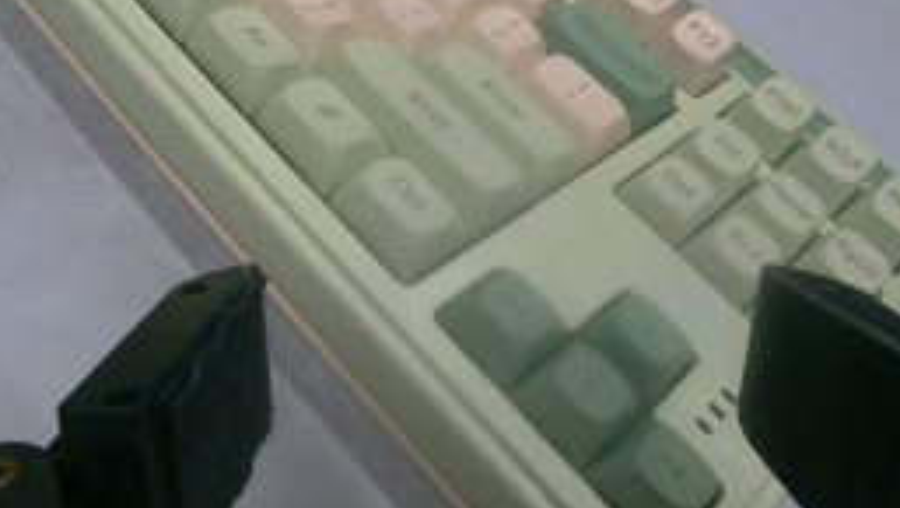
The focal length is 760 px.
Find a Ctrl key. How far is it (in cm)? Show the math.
Pixel: (390, 201)
Edges: (361, 173), (441, 261)
Apparent size = √((441 − 361)² + (261 − 173)²) = 119 px
Real size ≈ 2.2 cm
Distance from the camera = focal length × real size / apparent size = 760 × 2.2 / 119 = 14.1 cm
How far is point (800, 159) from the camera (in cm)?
18.6
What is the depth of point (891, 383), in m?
0.076
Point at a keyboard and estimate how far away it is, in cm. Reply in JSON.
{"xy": [471, 127], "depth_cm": 15.8}
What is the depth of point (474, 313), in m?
0.135
